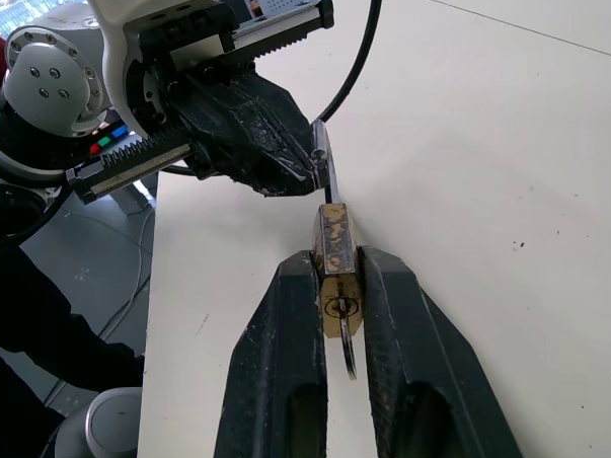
closest between the padlock @ x=333, y=248 and point x=30, y=29: the padlock @ x=333, y=248
camera range to point x=84, y=89: 21cm
point x=212, y=235 camera depth: 30cm
distance from point x=466, y=346 to the padlock @ x=333, y=248: 4cm
d(point x=84, y=89, point x=260, y=268): 14cm
